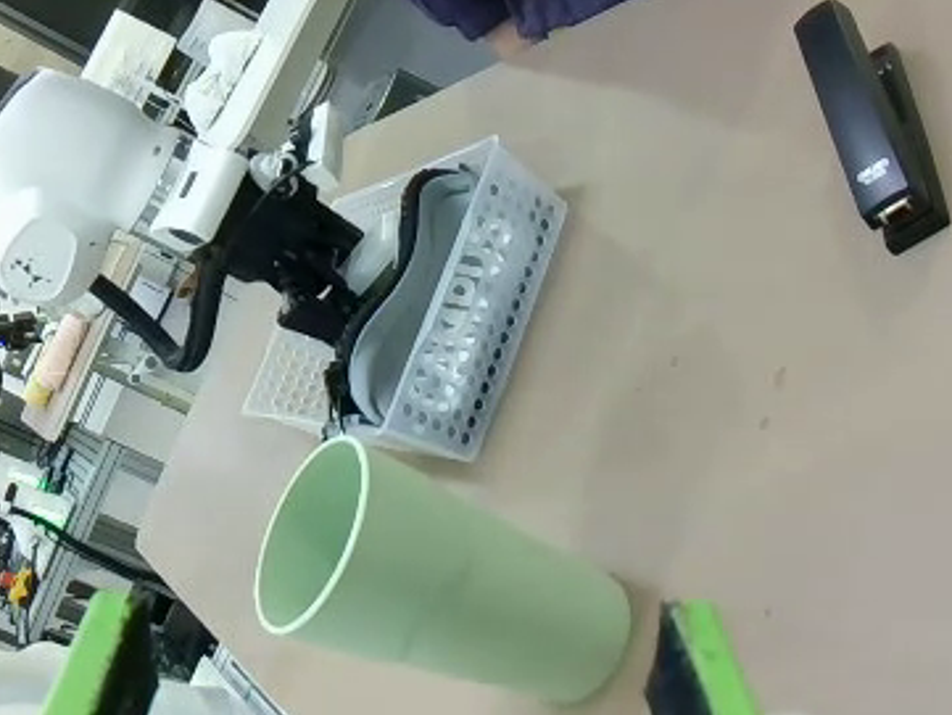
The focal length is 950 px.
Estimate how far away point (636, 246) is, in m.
0.55
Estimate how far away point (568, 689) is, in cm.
41.1
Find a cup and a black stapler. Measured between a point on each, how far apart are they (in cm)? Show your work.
Cup: pixel (381, 565), depth: about 35.5 cm
Black stapler: pixel (861, 85), depth: about 36.4 cm
Offset in the image plane: about 28.7 cm
Depth offset = 36.4 - 35.5 = 0.9 cm
Distance = sqrt(offset in the image plane^2 + depth offset^2) = sqrt(28.7^2 + 0.9^2) = 28.7 cm
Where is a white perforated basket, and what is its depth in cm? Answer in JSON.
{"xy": [452, 383], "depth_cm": 60.0}
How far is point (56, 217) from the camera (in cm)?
65.2
